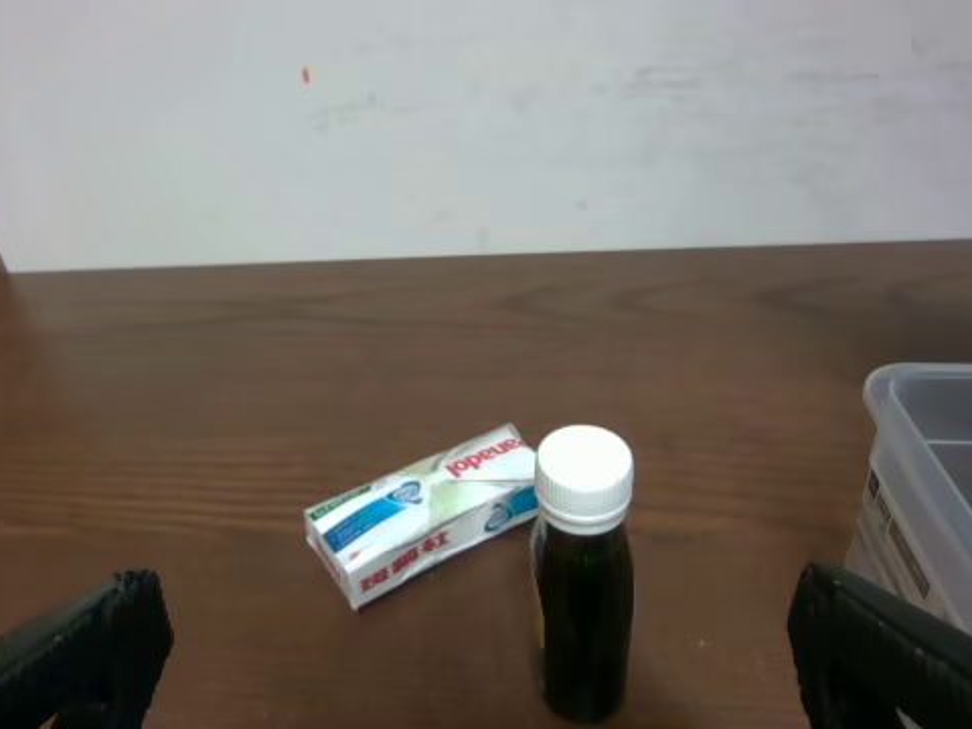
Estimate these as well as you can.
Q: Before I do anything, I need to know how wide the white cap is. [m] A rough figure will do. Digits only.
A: 0.03
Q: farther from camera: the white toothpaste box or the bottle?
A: white toothpaste box
